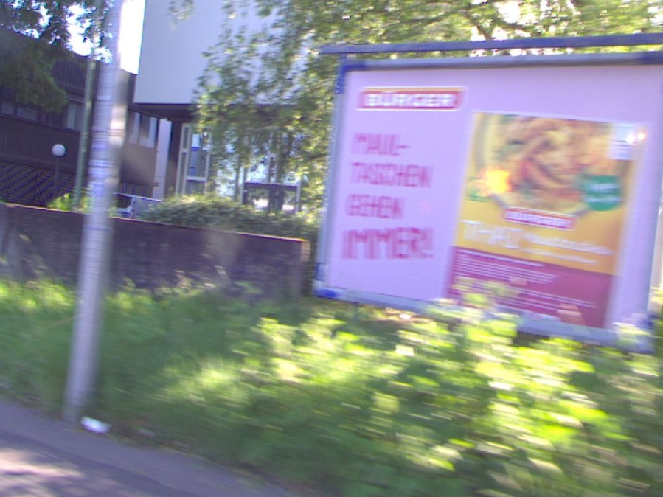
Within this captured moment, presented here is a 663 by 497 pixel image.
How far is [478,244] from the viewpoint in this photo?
8047mm

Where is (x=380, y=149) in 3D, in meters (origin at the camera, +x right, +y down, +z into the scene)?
(0.58, -1.13, 8.67)

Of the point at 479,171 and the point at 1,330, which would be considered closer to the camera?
the point at 1,330

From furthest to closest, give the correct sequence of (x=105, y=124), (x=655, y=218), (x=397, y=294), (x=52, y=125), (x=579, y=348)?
(x=52, y=125)
(x=397, y=294)
(x=579, y=348)
(x=655, y=218)
(x=105, y=124)

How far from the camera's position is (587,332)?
24.4 ft

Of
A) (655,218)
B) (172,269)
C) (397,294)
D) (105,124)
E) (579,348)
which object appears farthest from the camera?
(172,269)

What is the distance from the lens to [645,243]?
723 centimetres

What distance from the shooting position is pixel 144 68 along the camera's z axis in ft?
83.7

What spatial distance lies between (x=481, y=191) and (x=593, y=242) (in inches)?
50.5

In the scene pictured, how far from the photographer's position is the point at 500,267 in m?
7.93

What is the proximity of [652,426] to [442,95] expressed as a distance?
176 inches

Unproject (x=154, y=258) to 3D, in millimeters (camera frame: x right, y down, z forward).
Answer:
(-2203, 114, 8991)

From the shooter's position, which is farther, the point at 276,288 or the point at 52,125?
the point at 52,125

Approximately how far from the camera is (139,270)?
29.4 ft

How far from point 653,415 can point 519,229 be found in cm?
292

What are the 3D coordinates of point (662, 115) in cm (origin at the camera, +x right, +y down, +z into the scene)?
(321, -124, 717)

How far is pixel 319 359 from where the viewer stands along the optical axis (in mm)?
4938

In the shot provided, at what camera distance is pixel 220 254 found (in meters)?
9.16

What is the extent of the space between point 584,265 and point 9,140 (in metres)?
28.1

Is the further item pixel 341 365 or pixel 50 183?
pixel 50 183

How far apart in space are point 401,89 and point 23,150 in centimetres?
2639

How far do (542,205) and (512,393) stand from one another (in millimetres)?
3618

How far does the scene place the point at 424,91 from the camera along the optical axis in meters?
8.42
